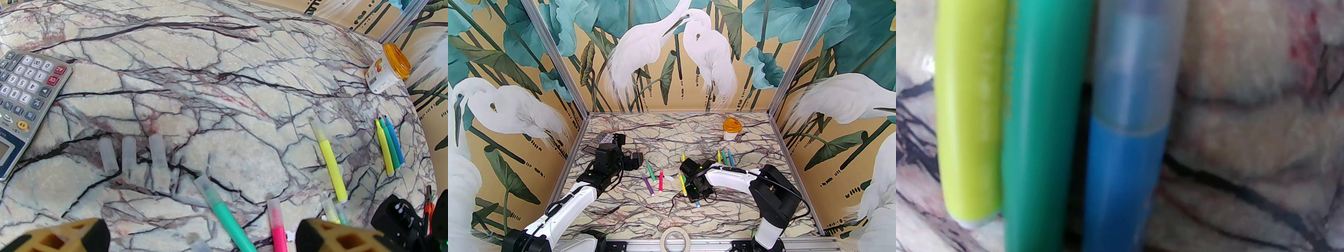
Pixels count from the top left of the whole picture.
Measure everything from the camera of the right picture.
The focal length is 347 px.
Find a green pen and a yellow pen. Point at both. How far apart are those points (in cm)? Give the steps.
Green pen: pixel (1051, 50), depth ≈ 5.6 cm
Yellow pen: pixel (970, 50), depth ≈ 5.6 cm
Gap across the image ≈ 1.5 cm
Depth gap = 5.6 − 5.6 = 0.0 cm
Distance = √(gap across the image² + depth gap²) = √(1.5² + 0.0²) = 1.5 cm
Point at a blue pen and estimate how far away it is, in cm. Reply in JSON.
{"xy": [1118, 189], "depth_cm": 6.3}
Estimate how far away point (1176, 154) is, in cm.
7.5
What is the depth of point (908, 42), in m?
0.072
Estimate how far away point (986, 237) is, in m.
0.091
